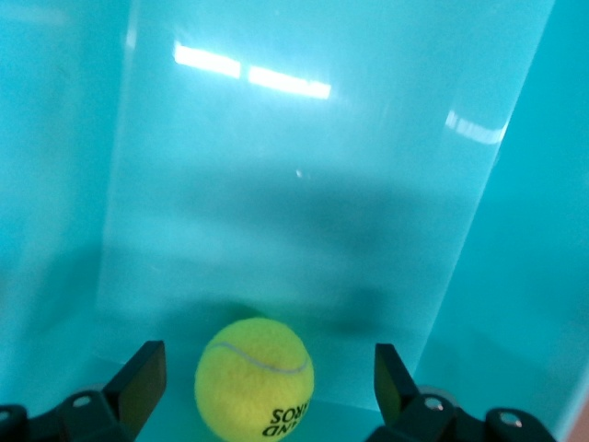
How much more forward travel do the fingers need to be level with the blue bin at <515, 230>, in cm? Roughly 3.5 centimetres.
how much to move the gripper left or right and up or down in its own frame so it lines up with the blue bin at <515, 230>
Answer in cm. It's 13.1 centimetres right and 5.1 centimetres up.
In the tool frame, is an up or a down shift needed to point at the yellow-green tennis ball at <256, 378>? The gripper should go down.
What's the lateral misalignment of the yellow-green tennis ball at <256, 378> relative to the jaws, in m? Probably 0.010 metres left.
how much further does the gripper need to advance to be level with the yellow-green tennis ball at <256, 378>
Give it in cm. Around 1.8 centimetres forward.
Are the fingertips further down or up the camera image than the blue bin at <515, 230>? In the camera image, the fingertips appear further down.
